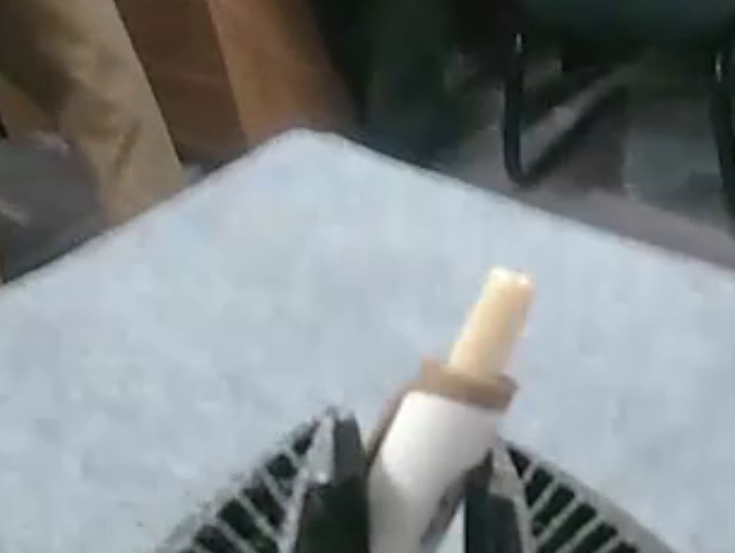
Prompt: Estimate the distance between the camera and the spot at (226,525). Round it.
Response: 12cm

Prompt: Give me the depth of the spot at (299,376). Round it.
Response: 56cm

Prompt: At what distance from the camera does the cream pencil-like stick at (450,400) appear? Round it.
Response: 13cm

